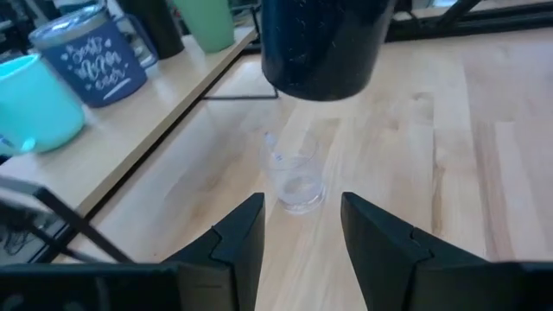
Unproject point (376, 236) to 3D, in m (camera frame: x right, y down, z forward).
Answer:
(0.026, 0.021, 0.075)

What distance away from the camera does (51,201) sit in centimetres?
22.5

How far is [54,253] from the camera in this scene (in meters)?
0.40

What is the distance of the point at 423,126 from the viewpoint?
1.362 ft

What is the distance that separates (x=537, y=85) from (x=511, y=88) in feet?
0.11

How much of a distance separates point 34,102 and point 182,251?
0.35m

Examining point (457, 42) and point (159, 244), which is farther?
point (457, 42)

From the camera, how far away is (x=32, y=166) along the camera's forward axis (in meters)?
0.31

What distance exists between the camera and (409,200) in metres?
0.33

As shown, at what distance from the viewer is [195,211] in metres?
0.41

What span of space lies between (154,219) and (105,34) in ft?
0.86

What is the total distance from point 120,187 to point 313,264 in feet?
1.22

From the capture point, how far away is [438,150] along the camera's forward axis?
376 mm

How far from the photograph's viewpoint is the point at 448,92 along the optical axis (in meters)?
0.46

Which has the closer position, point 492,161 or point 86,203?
point 86,203

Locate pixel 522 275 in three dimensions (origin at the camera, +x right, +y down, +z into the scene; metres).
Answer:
(0.031, 0.015, 0.036)

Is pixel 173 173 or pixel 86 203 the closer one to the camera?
pixel 86 203
